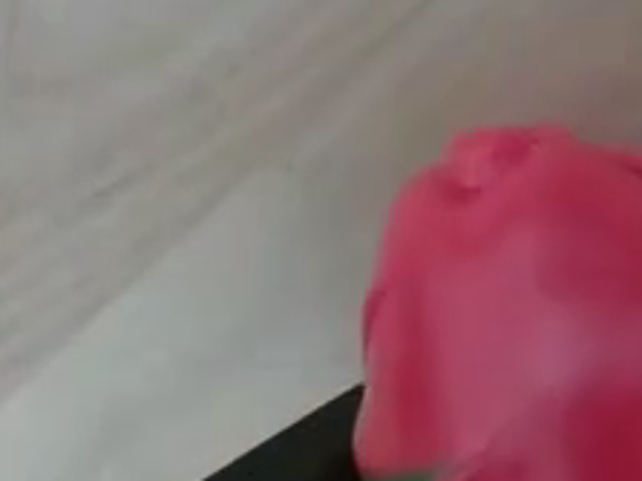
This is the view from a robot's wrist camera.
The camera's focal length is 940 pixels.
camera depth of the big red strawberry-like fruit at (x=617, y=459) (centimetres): 7
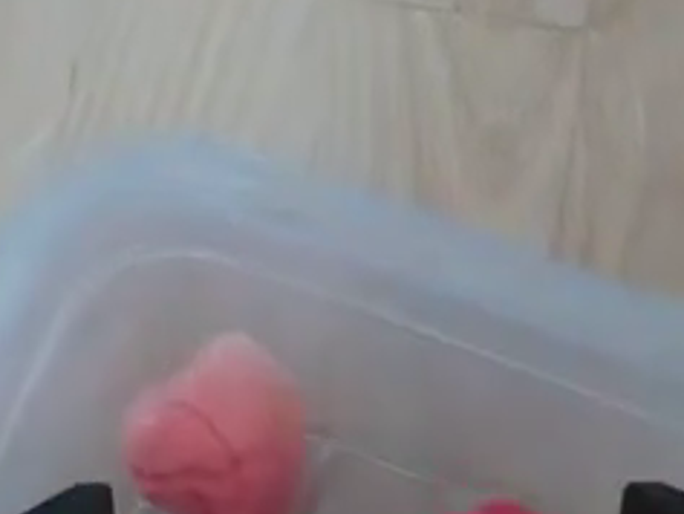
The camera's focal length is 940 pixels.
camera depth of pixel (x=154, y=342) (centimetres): 16
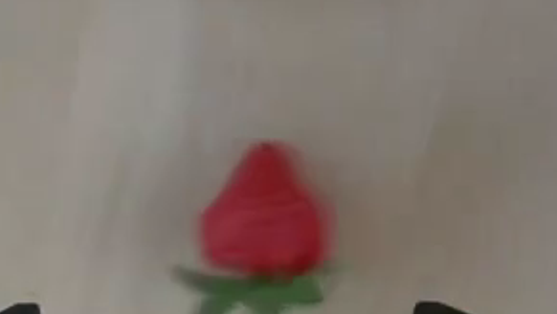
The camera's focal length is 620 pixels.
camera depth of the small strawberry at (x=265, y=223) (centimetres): 15
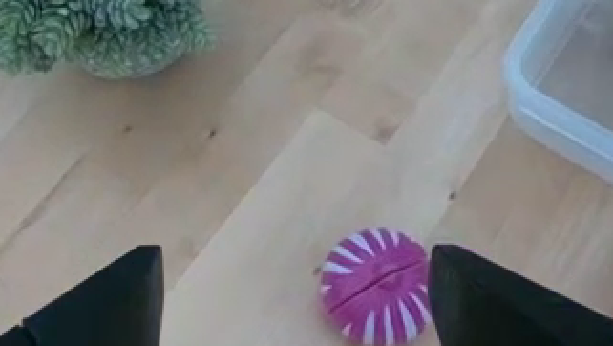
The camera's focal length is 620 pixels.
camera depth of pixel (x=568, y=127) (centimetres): 31
